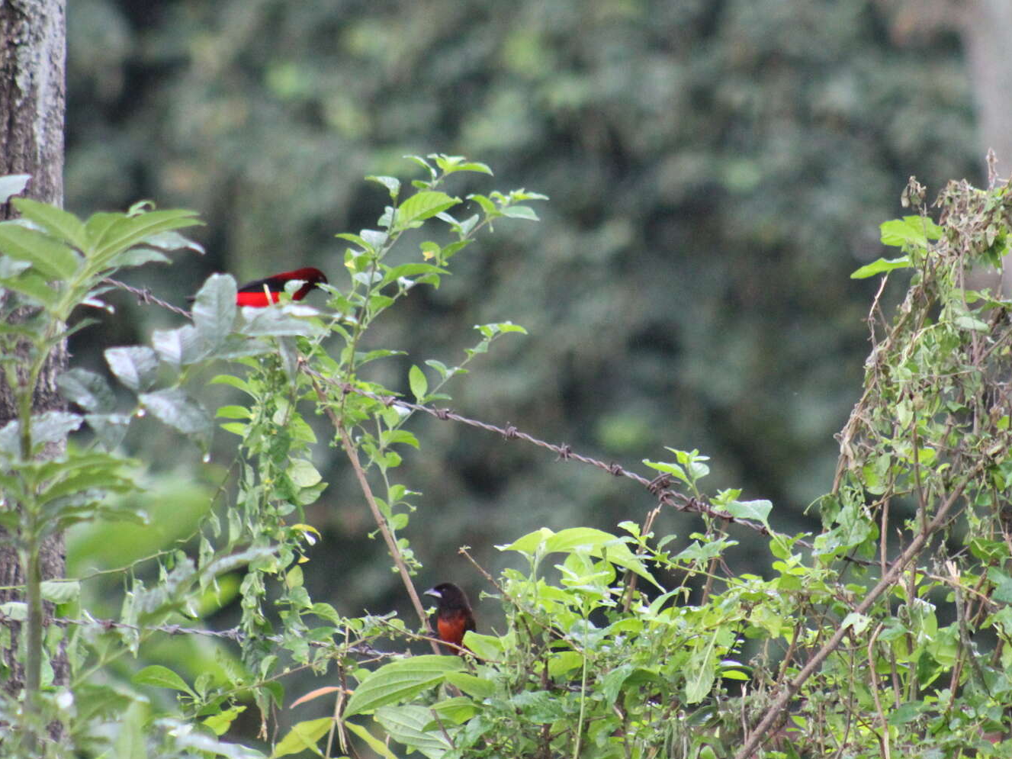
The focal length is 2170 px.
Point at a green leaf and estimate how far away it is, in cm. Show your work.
Position in the image: (400, 681)
Edges: (347, 703), (460, 658)
Size in pixels = sqrt((460 - 347)**2 + (703 - 658)**2) = 122 px
True size ~ 15.0 cm
Depth = focal length * true size / size in pixels = 2170 * 15.0 / 122 = 266.8 cm
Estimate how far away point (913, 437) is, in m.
2.592
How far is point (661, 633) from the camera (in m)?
2.677
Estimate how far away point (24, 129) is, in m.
3.140
